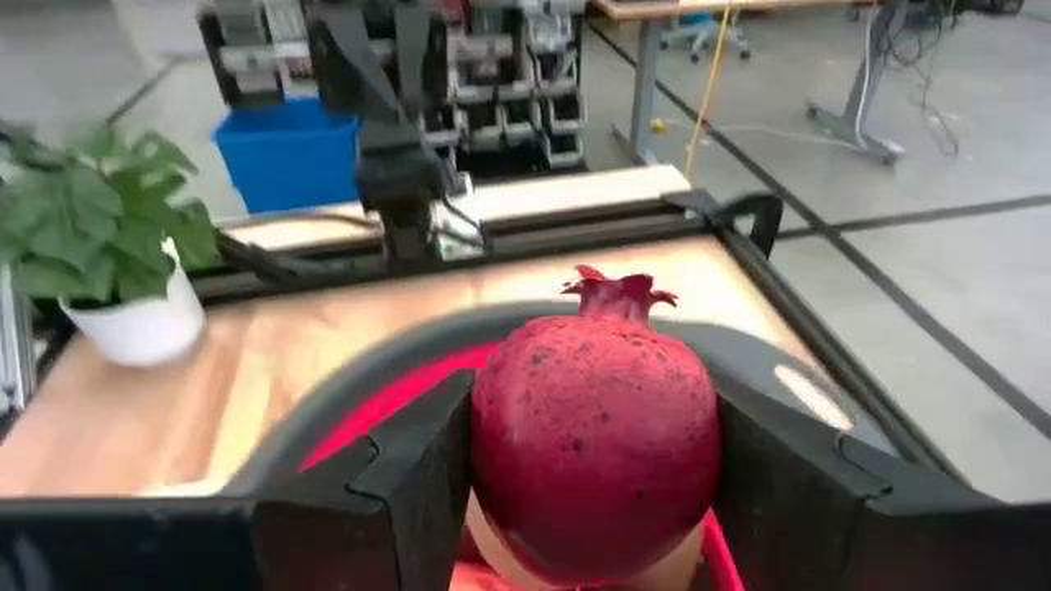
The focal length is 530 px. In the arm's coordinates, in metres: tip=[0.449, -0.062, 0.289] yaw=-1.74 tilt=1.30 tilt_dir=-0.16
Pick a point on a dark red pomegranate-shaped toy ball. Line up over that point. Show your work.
Dark red pomegranate-shaped toy ball: at (595, 422)
Spot straight below the gripper: (579, 387)
Gap right in the picture ≈ 0.000 m
Gap up in the picture ≈ -0.024 m
Picture right, in the arm's axes = (cos(yaw), sin(yaw)) = (cos(-1.74), sin(-1.74)) = (-0.168, -0.986)
Picture up, in the arm's axes = (-sin(yaw), cos(yaw)) = (0.986, -0.168)
Move = gap right · picture right + gap up · picture up = 0.000 · (-0.168, -0.986) + (-0.024) · (0.986, -0.168) = (-0.024, 0.004) m
New position = tip + move = (0.449, -0.062) + (-0.024, 0.004) = (0.425, -0.058) m
Length of the move = √((-0.024)² + 0.004²) = 0.024 m
Lined up already (within 0.02 m)? 0.024 ≥ 0.02, so no
